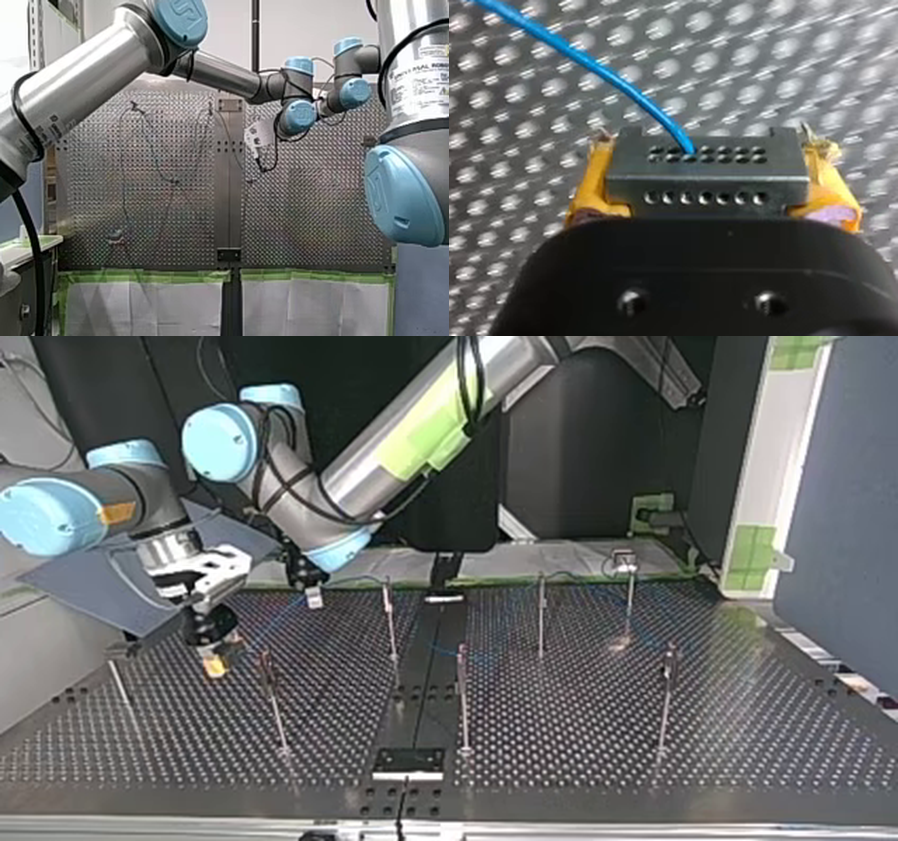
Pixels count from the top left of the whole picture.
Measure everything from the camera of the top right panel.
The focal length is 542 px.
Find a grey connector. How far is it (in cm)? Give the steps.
Position in the image: (704, 164)
Edges: (606, 172), (807, 172)
Apparent size = 807 - 606 = 201 px
Physical size ≈ 4.3 cm
Distance from the camera = focal length * physical size / apparent size = 542 * 4.3 / 201 = 11.6 cm
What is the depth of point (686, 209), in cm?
11.9
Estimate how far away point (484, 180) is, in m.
0.305
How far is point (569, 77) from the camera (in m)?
0.282
